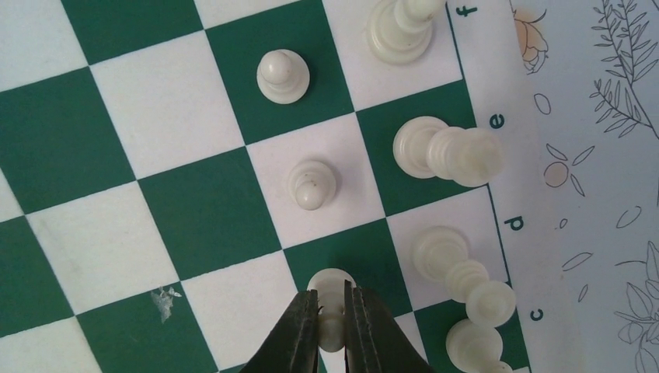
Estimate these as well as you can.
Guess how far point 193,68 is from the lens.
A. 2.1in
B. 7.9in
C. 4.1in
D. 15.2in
C
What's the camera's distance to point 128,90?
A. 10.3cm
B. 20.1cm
A
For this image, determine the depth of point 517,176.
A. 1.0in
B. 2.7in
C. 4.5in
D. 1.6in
C
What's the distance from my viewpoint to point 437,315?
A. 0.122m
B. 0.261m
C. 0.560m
A
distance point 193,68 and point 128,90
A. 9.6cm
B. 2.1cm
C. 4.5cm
B
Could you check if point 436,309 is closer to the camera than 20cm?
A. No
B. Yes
B
